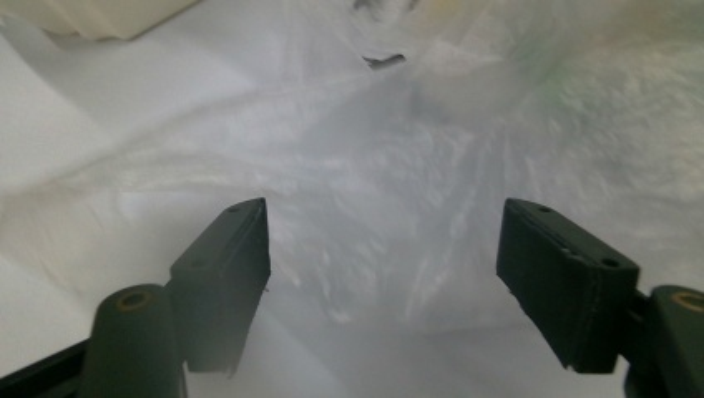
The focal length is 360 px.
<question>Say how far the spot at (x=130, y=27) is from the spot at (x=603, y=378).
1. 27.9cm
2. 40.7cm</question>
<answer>1.</answer>
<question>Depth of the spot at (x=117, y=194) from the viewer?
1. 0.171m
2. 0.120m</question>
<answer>1.</answer>
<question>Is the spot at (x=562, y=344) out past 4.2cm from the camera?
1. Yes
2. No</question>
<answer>1.</answer>
